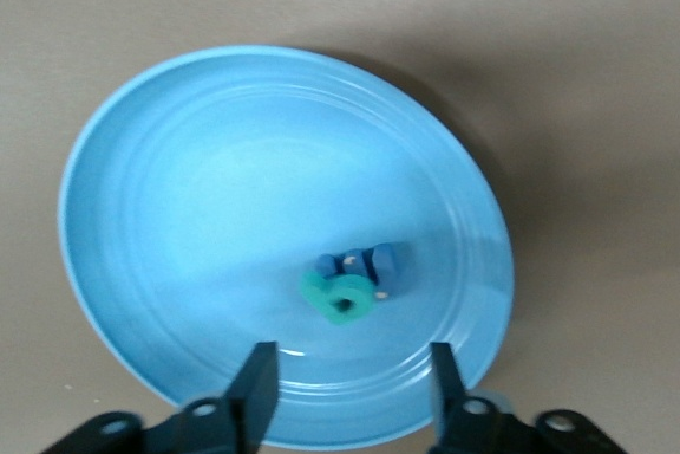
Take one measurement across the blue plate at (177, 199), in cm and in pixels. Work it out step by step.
True size ≈ 19.2 cm
Opposite edges: (72, 152), (502, 338)
Size in the image = √((502 − 72)² + (338 − 152)²) = 469 px
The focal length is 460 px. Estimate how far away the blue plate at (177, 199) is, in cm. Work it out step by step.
Depth = focal length × true size ÷ size in the image = 460 × 19.2 ÷ 469 = 18.8 cm
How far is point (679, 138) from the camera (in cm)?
17.8
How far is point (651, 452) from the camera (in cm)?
23.7
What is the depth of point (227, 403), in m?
0.12
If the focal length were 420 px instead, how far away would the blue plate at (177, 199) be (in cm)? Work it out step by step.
Depth = focal length × true size ÷ size in the image = 420 × 19.2 ÷ 469 = 17.2 cm
